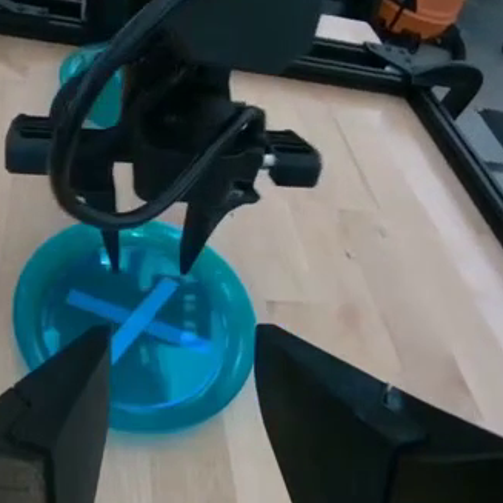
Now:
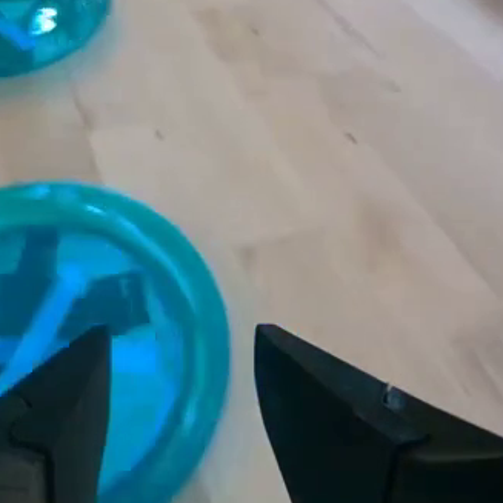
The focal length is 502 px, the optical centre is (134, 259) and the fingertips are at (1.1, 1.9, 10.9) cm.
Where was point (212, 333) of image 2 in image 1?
[245, 341]
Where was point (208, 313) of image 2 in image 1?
[248, 328]
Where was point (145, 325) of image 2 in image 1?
[206, 325]
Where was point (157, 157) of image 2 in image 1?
[230, 229]
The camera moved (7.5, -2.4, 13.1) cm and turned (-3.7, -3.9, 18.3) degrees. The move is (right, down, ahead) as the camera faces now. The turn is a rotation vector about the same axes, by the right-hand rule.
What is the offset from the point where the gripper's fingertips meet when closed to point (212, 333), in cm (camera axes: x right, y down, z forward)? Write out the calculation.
In image 1: (245, 341)
Lens distortion: small
Without the rotation = (245, 341) rotated by (3.7, 3.9, -18.3) degrees = (296, 265)
Shift in x = 296 - 212 = 84 px
Pixels from centre = 296 - 134 = 162 px
Depth = (focal length * move right - pixels from centre * move ahead) / shift = (502 * 7.5 - 162 * 13.1) / 84 = (3765 - 2122.2) / 84 = 1642.8 / 84 = 19.6 cm
Right of the camera = (x - centre x) * depth / focal length = (212 - 134) * 19.6 / 502 = 3.0 cm
Down from the camera = (y - centre y) * depth / focal length = (333 - 259) * 19.6 / 502 = 2.9 cm
From the fingertips = (right, down, depth) - fingertips = (3.0, 2.9, 19.6) - (1.1, 1.9, 10.9) = (1.9, 1.0, 8.7) cm
Would the fingertips close on that exact spot? no
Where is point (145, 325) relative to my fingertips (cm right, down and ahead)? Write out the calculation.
In image 1: (206, 325)
Lens distortion: small
Without the rotation = (206, 325) rotated by (3.7, 3.9, -18.3) degrees = (252, 262)
Shift in x = 252 - 145 = 107 px
Pixels from centre = 252 - 134 = 118 px
Depth = (focal length * move right - pixels from centre * move ahead) / shift = (502 * 7.5 - 118 * 13.1) / 107 = (3765 - 1545.8) / 107 = 2219.2 / 107 = 20.7 cm
Right of the camera = (x - centre x) * depth / focal length = (145 - 134) * 20.7 / 502 = 0.5 cm
Down from the camera = (y - centre y) * depth / focal length = (325 - 259) * 20.7 / 502 = 2.7 cm
From the fingertips = (right, down, depth) - fingertips = (0.5, 2.7, 20.7) - (1.1, 1.9, 10.9) = (-0.6, 0.8, 9.8) cm
Would the fingertips close on that exact spot? no
